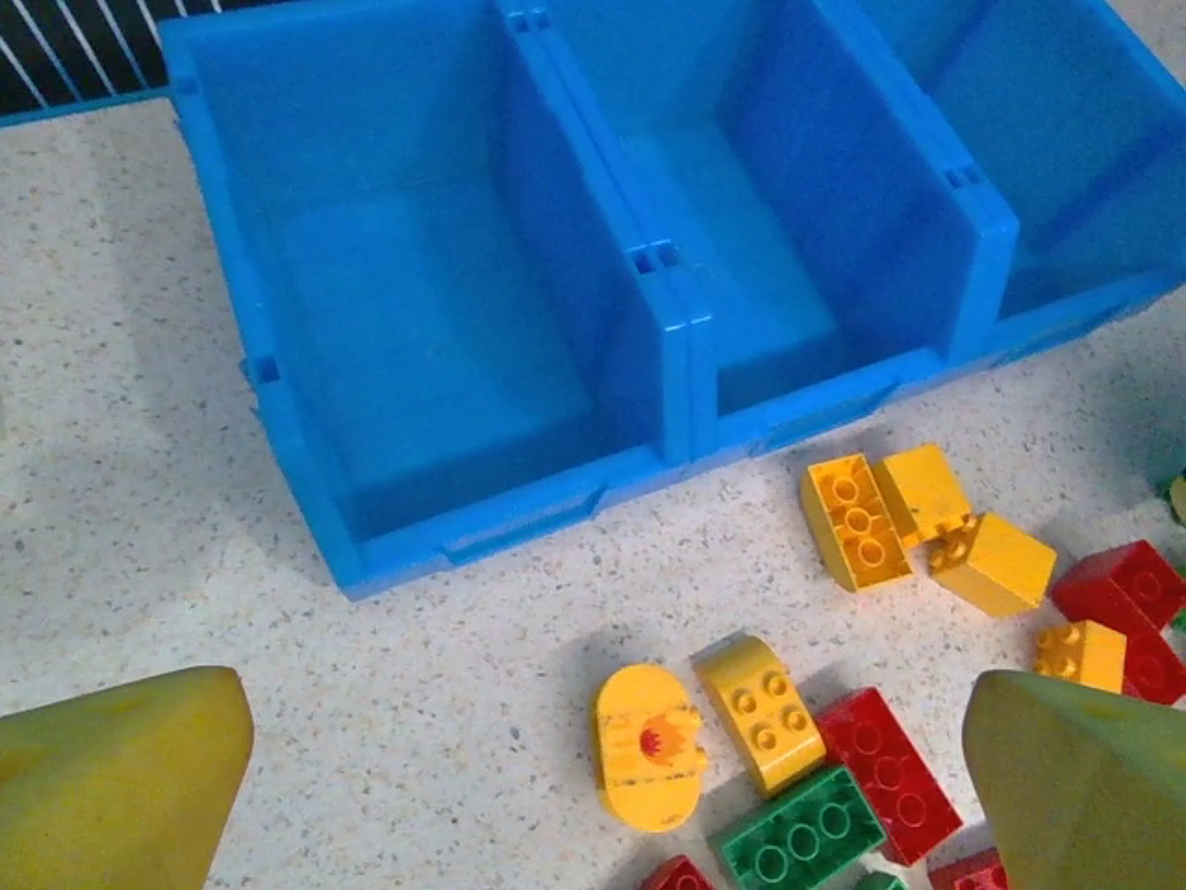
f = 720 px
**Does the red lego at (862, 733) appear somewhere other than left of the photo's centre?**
yes

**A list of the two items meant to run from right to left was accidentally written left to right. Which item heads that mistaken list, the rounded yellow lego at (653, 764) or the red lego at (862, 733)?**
the rounded yellow lego

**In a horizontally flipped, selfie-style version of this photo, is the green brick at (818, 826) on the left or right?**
left

